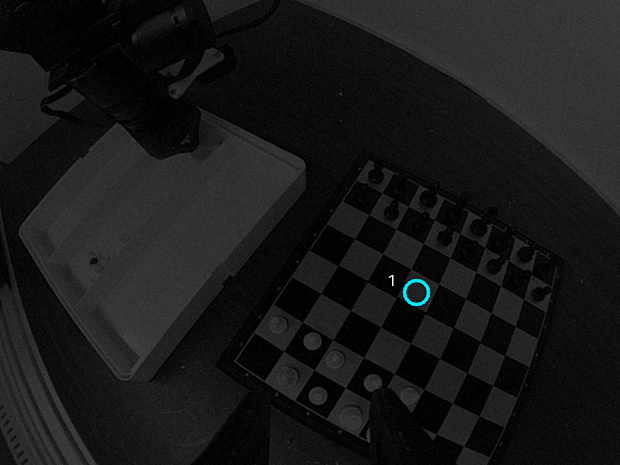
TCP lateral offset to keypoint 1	right 9.4 centimeters
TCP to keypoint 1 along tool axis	18.7 centimeters
